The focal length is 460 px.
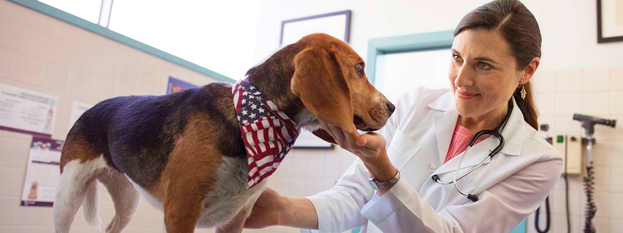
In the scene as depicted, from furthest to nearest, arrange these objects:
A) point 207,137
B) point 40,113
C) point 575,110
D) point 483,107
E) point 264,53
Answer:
point 264,53 > point 575,110 > point 40,113 > point 483,107 > point 207,137

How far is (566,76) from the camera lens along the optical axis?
3.16 metres

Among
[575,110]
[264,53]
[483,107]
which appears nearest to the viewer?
[483,107]

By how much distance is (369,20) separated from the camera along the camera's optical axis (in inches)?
160

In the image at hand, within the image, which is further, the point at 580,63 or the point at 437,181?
the point at 580,63

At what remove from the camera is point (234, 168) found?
96cm

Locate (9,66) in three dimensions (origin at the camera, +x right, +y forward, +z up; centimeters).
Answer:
(-144, 218, 24)

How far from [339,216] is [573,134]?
2.22m

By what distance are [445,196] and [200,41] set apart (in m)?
2.60

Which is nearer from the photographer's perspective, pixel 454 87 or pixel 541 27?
pixel 454 87

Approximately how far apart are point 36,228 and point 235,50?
7.63ft

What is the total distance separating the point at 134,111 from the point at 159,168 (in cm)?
20

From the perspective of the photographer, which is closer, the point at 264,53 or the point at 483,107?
the point at 483,107

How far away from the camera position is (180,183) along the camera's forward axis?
912 mm

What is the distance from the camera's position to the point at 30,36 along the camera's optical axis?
7.43ft

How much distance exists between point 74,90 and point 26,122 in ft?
0.98

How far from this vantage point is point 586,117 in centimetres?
289

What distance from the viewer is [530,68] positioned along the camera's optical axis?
5.20ft

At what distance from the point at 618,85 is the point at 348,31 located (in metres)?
2.08

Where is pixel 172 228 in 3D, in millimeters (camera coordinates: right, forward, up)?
(-273, 896, -219)

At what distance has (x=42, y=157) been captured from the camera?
235 cm

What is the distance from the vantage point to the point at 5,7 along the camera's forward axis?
2150 mm

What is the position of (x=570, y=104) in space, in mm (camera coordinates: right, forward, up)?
(1764, 3104, 84)
